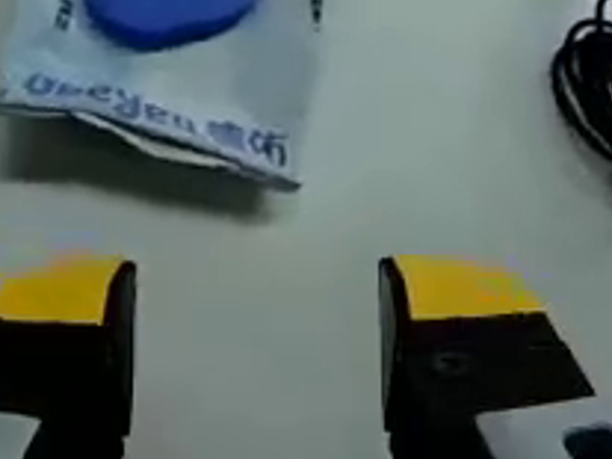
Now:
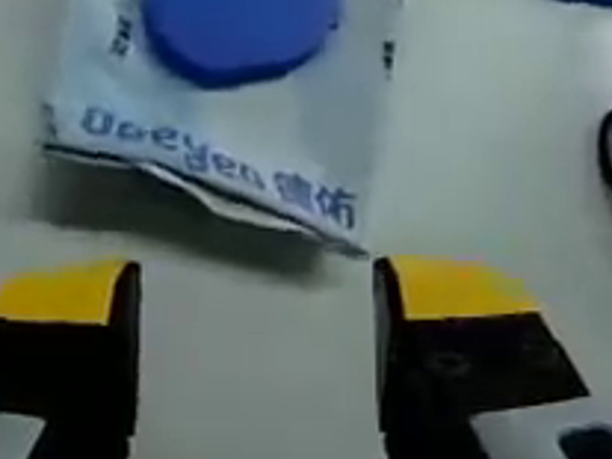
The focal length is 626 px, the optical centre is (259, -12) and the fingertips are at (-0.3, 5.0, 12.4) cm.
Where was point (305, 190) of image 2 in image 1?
[237, 134]
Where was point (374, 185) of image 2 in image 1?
[306, 126]
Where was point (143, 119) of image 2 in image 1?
[81, 80]
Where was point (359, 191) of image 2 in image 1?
[290, 131]
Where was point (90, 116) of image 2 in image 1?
[33, 80]
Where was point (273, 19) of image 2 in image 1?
out of view
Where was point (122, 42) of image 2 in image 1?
[64, 18]
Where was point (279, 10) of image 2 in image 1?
out of view
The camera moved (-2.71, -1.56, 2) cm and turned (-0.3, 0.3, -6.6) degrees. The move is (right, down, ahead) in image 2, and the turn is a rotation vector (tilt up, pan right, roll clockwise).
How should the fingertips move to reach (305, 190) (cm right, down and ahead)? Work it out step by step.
Match in image 1: (237, 134)
Lens distortion: small
Without the rotation = (237, 134) rotated by (0.3, -0.3, 6.6) degrees = (217, 127)
Shift in x = 217 - 305 = -88 px
Pixels from centre = 217 - 259 = -42 px
Depth = (focal length · move right - pixels from centre · move ahead) / shift = (626 · (-2.71) - (-42) · 2) / (-88) = (-1696.46 - (-84)) / (-88) = -1612.46 / (-88) = 18.3 cm
Right of the camera ≈ 1.4 cm
Down from the camera ≈ 6.2 cm
From the fingertips = (right, down, depth) - fingertips = (1.4, 6.2, 18.3) - (-0.3, 5.0, 12.4) = (1.7, 1.2, 5.9) cm
Between the fingers? no
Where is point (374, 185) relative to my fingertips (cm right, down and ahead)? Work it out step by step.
Match in image 1: (306, 126)
Lens distortion: small
Without the rotation = (306, 126) rotated by (0.3, -0.3, 6.6) degrees = (287, 127)
Shift in x = 287 - 374 = -87 px
Pixels from centre = 287 - 259 = 28 px
Depth = (focal length · move right - pixels from centre · move ahead) / shift = (626 · (-2.71) - 28 · 2) / (-87) = (-1696.46 - 56) / (-87) = -1752.46 / (-87) = 20.1 cm
Right of the camera ≈ 3.9 cm
Down from the camera ≈ 6.6 cm
From the fingertips = (right, down, depth) - fingertips = (3.9, 6.6, 20.1) - (-0.3, 5.0, 12.4) = (4.2, 1.6, 7.7) cm
Between the fingers? no
